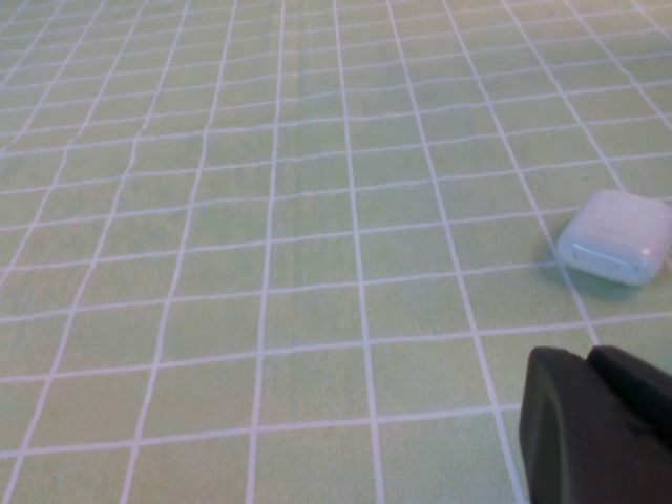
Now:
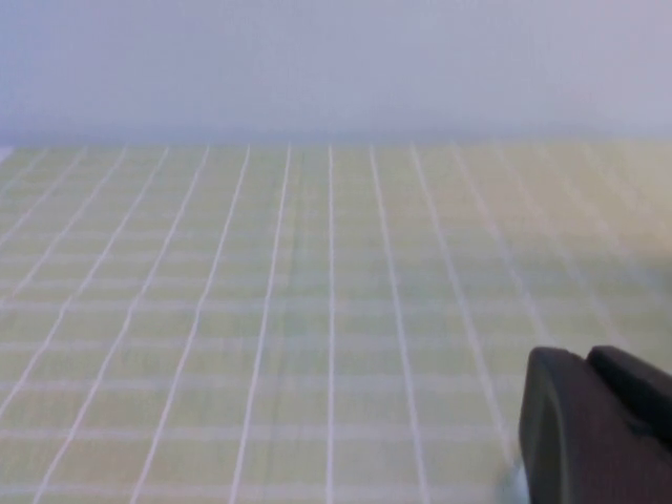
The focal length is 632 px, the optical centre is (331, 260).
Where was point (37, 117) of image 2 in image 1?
out of view
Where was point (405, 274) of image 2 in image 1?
[423, 80]
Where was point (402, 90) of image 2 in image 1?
out of view
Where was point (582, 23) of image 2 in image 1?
out of view
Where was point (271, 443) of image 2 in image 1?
[295, 254]
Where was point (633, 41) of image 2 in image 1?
out of view
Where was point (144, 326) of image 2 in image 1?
[151, 159]
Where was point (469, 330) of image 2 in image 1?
[496, 127]
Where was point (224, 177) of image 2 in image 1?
[216, 5]
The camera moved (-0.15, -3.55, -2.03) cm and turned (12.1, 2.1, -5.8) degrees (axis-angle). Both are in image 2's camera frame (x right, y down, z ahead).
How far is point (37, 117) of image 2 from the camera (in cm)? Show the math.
In image 1: out of view, so can't triangulate
Estimated depth ≈ 74.1 cm
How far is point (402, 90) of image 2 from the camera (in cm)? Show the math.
In image 1: out of view, so can't triangulate
Estimated depth ≈ 72.1 cm
